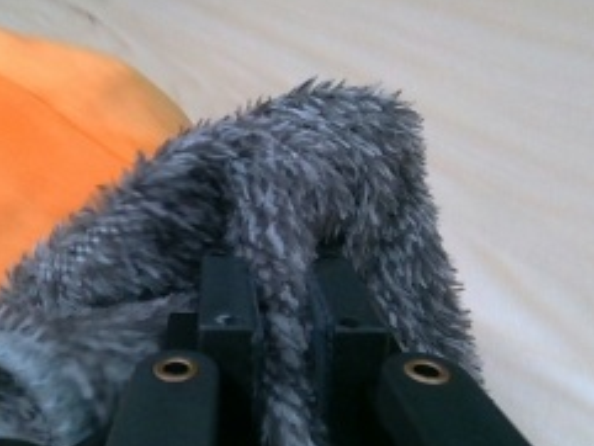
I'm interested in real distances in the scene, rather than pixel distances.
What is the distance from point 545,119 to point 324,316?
9.14 inches

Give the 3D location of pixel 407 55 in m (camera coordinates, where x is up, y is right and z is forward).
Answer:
(0.095, 0.061, 0.322)

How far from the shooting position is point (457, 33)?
333 mm

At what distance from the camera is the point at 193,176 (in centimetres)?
9.6

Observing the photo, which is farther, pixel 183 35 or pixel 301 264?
pixel 183 35

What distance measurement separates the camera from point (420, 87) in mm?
300

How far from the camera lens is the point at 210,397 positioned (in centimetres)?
6.2

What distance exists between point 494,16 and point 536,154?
0.126 m

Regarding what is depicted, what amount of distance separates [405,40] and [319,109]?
0.246 m

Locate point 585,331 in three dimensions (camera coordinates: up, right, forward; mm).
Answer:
(-37, 97, 196)

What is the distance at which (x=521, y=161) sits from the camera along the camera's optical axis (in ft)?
0.840

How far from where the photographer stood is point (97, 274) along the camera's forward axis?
0.090 m

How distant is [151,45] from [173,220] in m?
0.300

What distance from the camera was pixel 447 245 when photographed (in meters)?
0.226

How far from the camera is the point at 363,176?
0.104 metres

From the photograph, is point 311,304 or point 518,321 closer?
point 311,304

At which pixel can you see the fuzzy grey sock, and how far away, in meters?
[287, 232], 0.092 meters

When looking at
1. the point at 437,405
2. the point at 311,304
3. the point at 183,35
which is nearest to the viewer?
the point at 437,405
